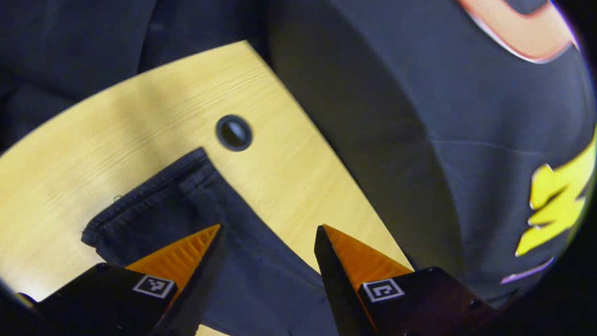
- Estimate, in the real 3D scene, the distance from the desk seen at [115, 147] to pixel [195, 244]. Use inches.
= 8.1
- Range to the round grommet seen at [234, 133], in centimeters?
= 33.9
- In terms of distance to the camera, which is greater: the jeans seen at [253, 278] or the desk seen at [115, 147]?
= jeans
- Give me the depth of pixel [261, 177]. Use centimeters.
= 35.2
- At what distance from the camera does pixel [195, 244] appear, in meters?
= 0.118
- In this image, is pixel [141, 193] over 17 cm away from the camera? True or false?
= true
